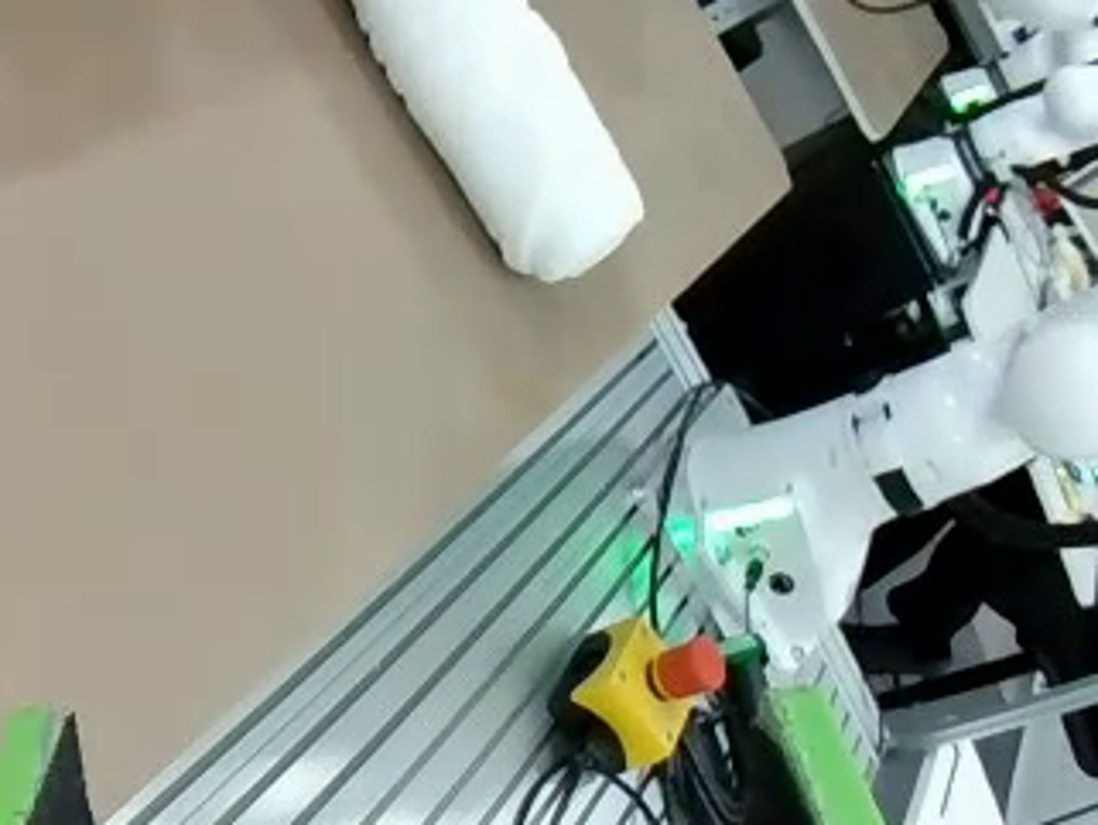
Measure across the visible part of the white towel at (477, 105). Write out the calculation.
Real span ~ 8.8 cm
Opposite edges: (425, 139), (563, 50)
Span in pixels = sqrt((563 - 425)**2 + (139 - 50)**2) = 164 px
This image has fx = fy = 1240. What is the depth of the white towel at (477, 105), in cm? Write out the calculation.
Distance = focal length * real span / span in pixels = 1240 * 8.8 / 164 = 66.5 cm
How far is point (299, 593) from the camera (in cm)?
49.1
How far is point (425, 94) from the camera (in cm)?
64.7
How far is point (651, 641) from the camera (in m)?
0.832
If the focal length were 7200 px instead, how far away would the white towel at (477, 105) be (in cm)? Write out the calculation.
Distance = focal length * real span / span in pixels = 7200 * 8.8 / 164 = 386.3 cm
